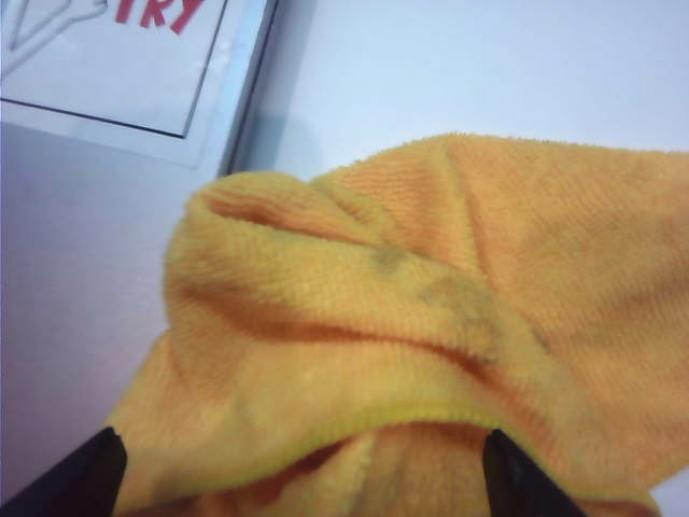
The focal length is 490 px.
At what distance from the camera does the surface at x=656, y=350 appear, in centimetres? 13.3 cm
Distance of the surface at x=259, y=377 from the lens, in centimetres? 12.5 cm
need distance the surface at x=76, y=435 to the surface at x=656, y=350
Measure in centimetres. 17.2 cm
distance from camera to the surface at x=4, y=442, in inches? 6.2 in
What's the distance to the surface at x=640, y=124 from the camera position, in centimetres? 15.0 cm
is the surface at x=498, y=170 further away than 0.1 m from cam yes
